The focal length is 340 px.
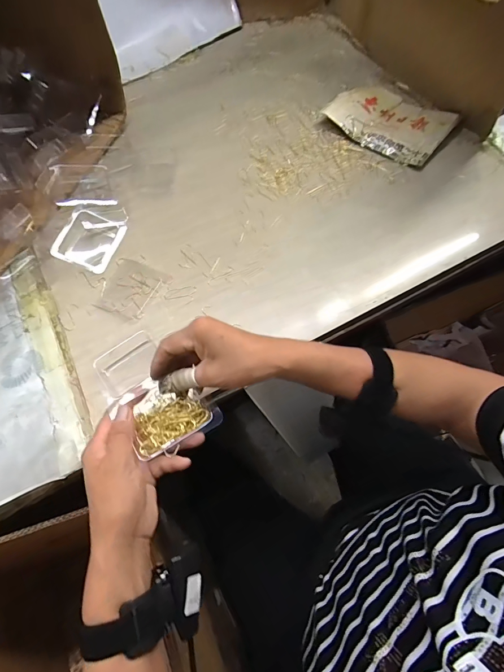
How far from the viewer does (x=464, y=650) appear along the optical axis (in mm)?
209

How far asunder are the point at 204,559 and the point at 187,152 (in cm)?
71.2

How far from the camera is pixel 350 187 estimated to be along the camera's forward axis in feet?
1.825

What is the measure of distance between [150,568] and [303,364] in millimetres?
220

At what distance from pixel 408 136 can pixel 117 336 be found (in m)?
0.582

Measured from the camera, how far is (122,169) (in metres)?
0.582

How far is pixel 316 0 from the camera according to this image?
0.760 m

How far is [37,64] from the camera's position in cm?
56.5

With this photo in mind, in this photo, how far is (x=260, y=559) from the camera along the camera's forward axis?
1.881ft

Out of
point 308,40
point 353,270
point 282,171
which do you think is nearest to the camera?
point 353,270

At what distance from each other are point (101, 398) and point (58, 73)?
1.859ft

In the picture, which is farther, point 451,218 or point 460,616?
point 451,218

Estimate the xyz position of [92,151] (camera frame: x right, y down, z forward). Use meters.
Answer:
(-0.281, -0.326, 0.599)

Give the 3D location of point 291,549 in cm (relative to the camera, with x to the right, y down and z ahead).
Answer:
(6.6, 35.8, 56.8)

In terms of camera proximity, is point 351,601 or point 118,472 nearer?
point 118,472

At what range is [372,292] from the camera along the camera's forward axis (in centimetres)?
46.7

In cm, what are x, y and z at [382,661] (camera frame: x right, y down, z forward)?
(9.3, 23.2, 24.1)

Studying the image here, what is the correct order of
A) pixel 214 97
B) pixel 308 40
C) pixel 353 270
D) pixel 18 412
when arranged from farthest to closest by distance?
pixel 308 40, pixel 214 97, pixel 353 270, pixel 18 412

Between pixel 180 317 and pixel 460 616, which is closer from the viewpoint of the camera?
pixel 460 616

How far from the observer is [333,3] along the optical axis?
752 millimetres

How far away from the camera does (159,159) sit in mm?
595

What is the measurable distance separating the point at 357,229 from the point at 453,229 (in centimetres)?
14.6

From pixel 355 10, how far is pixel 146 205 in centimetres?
62.1
